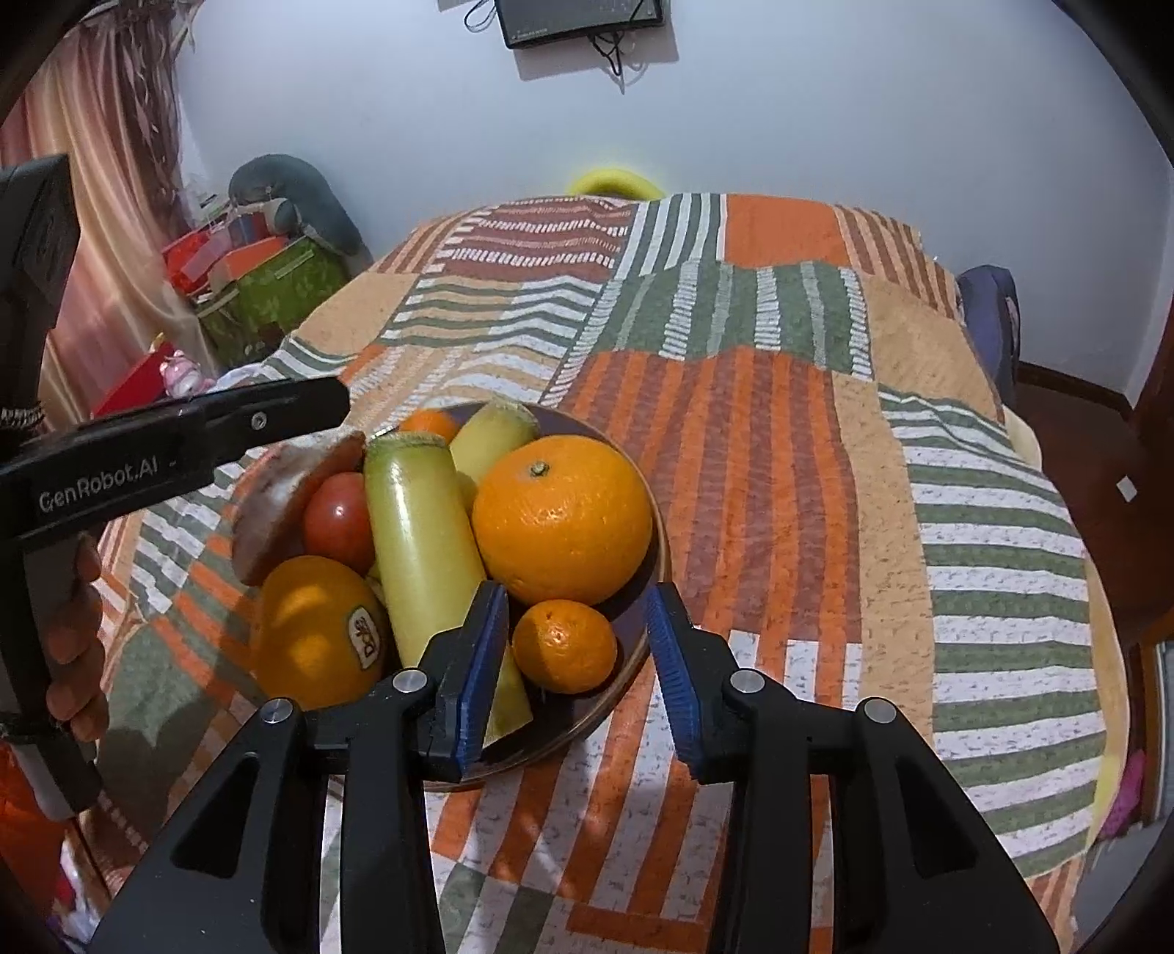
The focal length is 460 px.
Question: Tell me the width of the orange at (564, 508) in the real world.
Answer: Roughly 63 millimetres.

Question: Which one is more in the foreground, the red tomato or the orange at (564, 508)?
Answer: The orange.

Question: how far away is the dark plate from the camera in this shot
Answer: Roughly 136 millimetres.

